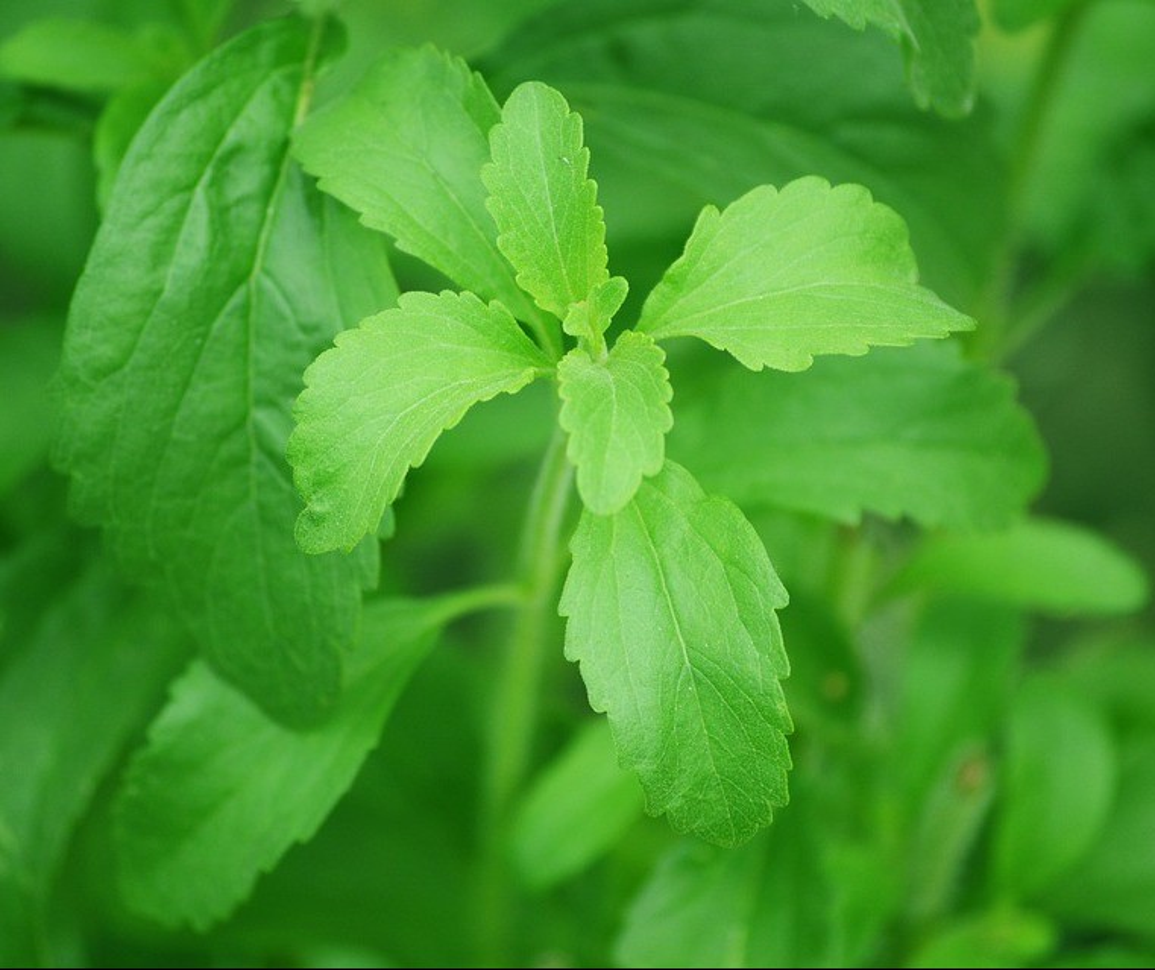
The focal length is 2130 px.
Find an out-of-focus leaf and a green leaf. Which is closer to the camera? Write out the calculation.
Out-of-focus leaf: at (864, 437), depth ≈ 22.1 cm
Green leaf: at (222, 372), depth ≈ 19.5 cm
Compare the depths: 19.5 < 22.1
Closer to the camera: green leaf
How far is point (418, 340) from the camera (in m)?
0.176
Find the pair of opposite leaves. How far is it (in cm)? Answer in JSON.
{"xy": [616, 415], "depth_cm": 17.3}
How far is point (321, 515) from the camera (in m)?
0.173
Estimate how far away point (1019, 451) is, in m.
0.218
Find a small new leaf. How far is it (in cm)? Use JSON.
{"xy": [685, 653], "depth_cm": 17.5}
